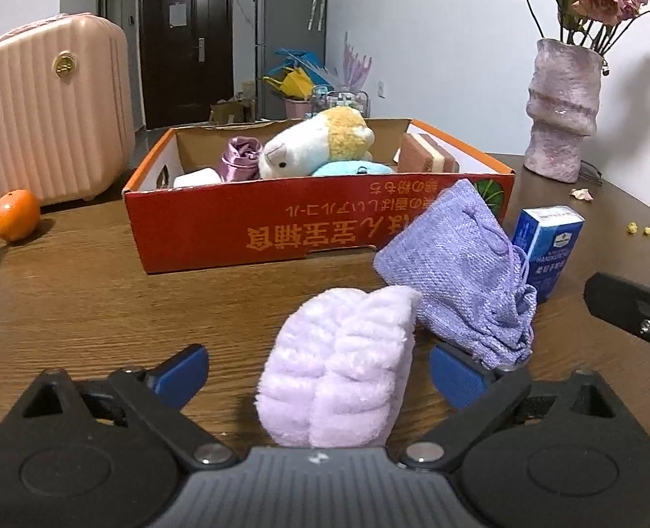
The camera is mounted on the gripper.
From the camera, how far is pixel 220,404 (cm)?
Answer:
17.5 centimetres
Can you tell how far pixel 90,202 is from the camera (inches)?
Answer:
15.2 inches
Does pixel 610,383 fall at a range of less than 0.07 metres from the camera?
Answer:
No
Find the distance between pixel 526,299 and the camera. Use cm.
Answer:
17.4 centimetres
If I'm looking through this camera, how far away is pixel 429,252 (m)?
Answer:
0.223 metres
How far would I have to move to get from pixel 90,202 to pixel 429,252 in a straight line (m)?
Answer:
0.404 metres
